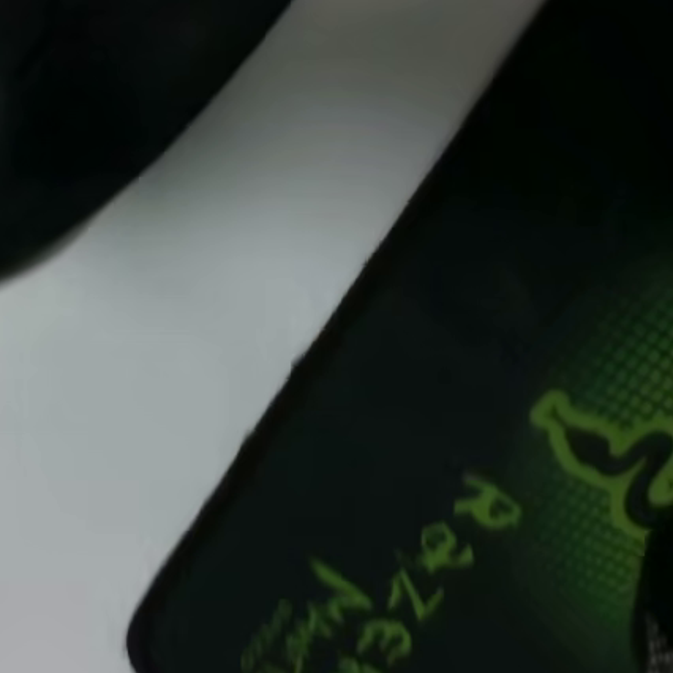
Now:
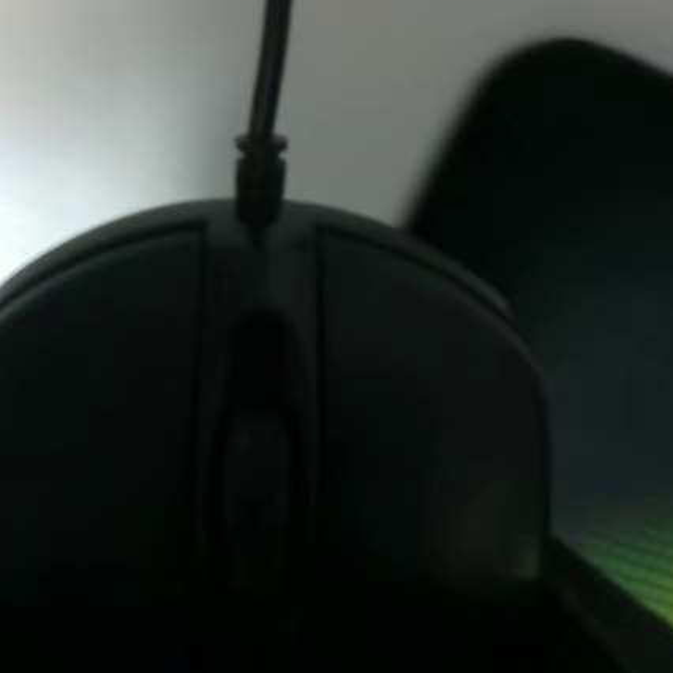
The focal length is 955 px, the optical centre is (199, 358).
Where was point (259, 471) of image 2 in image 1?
moved
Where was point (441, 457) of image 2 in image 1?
moved
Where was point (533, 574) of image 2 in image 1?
moved
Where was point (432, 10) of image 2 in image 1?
out of view
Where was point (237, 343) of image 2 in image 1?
moved
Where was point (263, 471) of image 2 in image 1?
moved
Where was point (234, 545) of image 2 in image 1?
moved
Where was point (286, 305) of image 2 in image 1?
moved
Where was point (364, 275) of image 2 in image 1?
moved
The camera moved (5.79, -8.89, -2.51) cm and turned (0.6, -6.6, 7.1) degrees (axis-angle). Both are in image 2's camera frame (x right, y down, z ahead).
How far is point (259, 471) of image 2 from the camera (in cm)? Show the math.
Match in image 1: it moved, so can't triangulate
Estimated depth ≈ 8.0 cm
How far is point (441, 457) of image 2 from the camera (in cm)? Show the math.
Match in image 1: it moved, so can't triangulate
Estimated depth ≈ 8.3 cm
